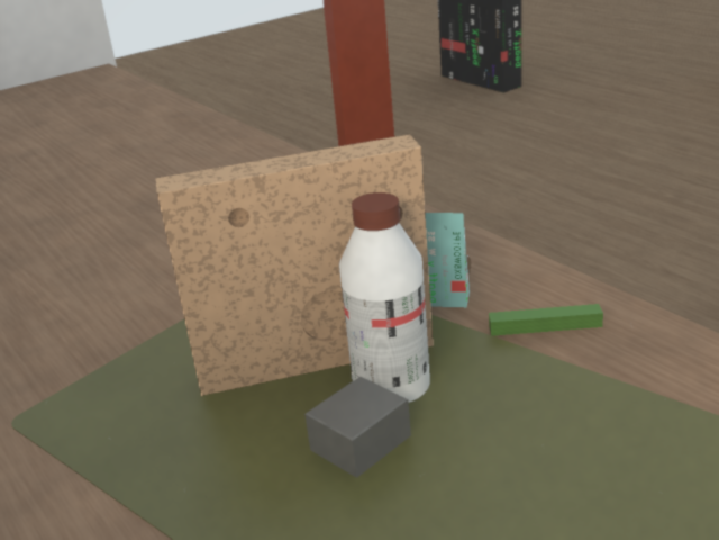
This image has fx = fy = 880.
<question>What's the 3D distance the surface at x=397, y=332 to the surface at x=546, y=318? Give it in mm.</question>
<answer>141 millimetres.</answer>
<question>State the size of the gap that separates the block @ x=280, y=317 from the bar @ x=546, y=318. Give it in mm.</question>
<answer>45 millimetres.</answer>
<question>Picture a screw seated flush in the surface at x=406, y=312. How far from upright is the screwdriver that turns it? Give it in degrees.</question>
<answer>90°.</answer>
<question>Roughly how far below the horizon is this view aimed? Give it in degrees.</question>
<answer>28°.</answer>
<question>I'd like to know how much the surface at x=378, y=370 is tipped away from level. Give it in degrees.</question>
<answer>90°.</answer>
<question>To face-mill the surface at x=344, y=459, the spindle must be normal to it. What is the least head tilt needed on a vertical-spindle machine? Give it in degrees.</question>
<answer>90°.</answer>
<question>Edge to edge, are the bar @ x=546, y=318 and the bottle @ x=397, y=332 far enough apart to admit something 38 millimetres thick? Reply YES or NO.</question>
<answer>YES.</answer>
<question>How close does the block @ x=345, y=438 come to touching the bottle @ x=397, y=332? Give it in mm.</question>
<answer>10 millimetres.</answer>
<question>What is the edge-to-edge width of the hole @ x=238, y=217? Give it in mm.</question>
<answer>14 millimetres.</answer>
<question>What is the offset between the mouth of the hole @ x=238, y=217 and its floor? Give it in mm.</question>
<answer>7 millimetres.</answer>
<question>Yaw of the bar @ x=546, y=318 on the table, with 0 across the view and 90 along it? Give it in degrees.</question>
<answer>0°.</answer>
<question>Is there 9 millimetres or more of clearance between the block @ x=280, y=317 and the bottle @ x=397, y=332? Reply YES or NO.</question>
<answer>NO.</answer>
